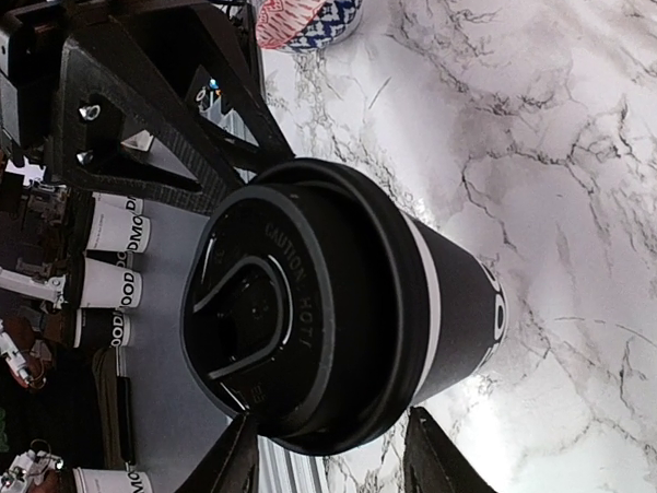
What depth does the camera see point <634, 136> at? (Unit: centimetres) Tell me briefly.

The depth of point <634, 136> is 13.2 cm.

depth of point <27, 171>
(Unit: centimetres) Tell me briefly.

Point <27, 171> is at a depth of 258.4 cm.

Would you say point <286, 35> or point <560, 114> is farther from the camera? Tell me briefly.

As for point <286, 35> and point <560, 114>, the farther away is point <286, 35>.

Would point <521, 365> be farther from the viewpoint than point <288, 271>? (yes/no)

Yes.

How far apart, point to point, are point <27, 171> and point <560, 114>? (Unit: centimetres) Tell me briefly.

The direct distance between point <27, 171> and point <560, 114> works out to 376.0 cm.

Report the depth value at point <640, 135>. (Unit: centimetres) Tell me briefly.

The distance between the lens and point <640, 135> is 13.0 cm.

